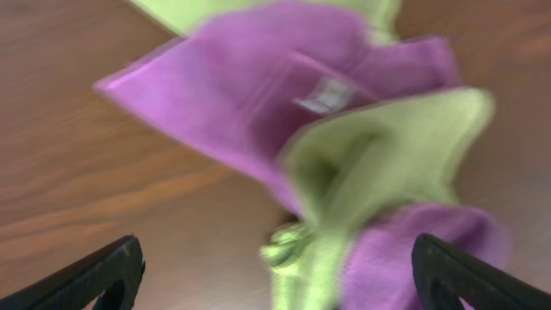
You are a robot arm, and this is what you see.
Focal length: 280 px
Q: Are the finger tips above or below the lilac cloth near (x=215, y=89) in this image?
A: below
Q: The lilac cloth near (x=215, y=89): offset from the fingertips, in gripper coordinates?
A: 0.047 metres left, 0.025 metres up, 0.153 metres forward
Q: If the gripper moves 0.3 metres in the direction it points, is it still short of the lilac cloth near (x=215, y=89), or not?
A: nope
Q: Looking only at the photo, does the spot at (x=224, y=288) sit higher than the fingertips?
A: nope
